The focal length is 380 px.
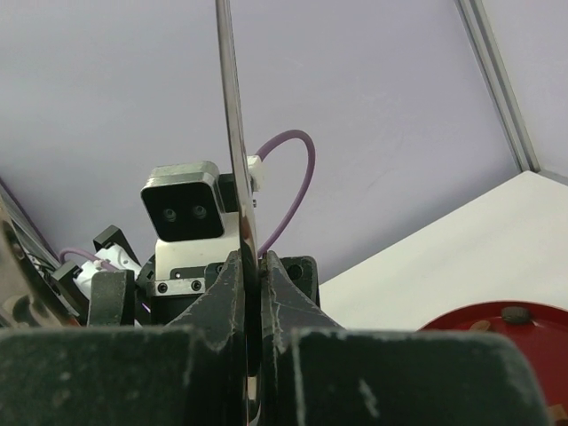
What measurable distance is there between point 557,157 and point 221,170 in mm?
669

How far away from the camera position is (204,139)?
2.596 ft

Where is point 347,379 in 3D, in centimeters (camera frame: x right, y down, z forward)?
(0.5, 1.4, 3.2)

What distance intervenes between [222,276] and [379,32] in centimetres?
76.5

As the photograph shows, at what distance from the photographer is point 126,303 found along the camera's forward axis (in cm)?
19.3

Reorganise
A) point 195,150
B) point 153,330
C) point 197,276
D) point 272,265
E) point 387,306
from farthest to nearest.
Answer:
point 195,150 > point 387,306 > point 197,276 > point 272,265 > point 153,330

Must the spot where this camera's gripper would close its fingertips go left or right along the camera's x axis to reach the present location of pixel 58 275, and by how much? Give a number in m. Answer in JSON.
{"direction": "left", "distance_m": 0.246}

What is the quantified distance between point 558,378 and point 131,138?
2.610 feet

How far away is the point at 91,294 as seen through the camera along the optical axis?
7.80 inches

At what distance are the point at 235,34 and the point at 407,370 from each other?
0.780m

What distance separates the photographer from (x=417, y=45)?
0.769 meters

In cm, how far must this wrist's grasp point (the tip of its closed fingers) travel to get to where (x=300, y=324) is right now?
7.1

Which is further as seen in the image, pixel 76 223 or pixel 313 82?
pixel 76 223

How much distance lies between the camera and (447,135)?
0.848 m

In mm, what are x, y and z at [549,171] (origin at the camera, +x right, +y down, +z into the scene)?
(547, -85, 824)

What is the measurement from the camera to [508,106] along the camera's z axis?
0.813m

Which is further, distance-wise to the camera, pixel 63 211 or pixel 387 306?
pixel 63 211

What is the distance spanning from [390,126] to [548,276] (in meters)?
0.396

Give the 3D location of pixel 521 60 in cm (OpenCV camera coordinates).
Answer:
(42.7, -27.5, 71.8)

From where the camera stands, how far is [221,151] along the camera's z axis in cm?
80.4

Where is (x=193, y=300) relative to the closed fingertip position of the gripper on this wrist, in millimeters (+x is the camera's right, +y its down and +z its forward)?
(-40, 32, 62)

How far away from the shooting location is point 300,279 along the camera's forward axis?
0.199 metres

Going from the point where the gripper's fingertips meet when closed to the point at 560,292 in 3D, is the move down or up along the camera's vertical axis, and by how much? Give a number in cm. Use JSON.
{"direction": "down", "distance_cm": 10.0}

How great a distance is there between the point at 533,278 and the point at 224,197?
23.71 inches

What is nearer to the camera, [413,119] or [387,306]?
[387,306]

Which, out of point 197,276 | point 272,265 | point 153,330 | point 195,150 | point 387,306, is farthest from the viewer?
point 195,150

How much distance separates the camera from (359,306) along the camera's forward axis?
786 millimetres
